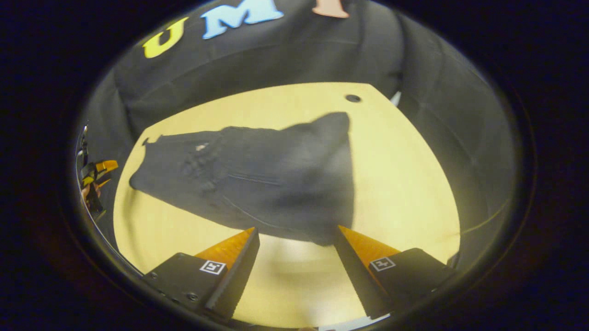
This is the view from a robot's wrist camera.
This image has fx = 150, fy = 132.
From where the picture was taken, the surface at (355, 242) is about 10 cm away.
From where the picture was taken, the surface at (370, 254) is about 8 cm away.
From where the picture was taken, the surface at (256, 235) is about 13 cm away.
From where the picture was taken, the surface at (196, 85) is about 38 cm away.
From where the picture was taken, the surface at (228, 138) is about 27 cm away.
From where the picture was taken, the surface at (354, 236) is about 11 cm away.
